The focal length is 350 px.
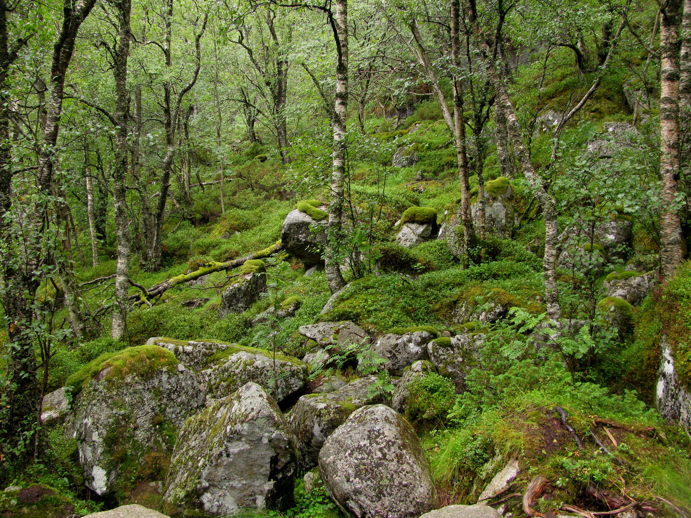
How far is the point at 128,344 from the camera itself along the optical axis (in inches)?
352

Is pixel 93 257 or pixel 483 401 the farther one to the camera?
pixel 93 257

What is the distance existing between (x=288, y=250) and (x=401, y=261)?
465 cm

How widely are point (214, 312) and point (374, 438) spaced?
9774mm

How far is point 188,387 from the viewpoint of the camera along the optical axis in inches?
223

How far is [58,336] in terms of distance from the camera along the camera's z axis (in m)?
4.90

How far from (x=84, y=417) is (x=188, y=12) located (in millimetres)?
20731

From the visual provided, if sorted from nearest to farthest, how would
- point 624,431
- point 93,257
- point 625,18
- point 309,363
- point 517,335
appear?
point 624,431, point 517,335, point 309,363, point 625,18, point 93,257

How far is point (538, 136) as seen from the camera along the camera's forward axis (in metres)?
16.7

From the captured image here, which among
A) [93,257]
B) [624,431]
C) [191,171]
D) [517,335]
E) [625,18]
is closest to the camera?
[624,431]

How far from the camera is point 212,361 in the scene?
653 cm

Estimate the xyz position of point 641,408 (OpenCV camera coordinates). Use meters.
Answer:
(2.95, 1.49, 3.52)

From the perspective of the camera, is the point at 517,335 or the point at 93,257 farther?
the point at 93,257

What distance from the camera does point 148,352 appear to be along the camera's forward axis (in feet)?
18.4

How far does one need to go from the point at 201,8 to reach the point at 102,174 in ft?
31.7

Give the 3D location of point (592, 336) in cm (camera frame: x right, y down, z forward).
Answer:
(331, 103, 473)

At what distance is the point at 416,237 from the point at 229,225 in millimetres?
11939

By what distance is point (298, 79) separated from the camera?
26203mm

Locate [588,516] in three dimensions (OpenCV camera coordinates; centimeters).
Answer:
(154, 164, 224)

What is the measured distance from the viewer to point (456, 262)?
34.4ft

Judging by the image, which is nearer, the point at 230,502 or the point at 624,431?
the point at 624,431

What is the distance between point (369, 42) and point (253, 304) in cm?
1119

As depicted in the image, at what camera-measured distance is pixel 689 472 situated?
8.11 feet
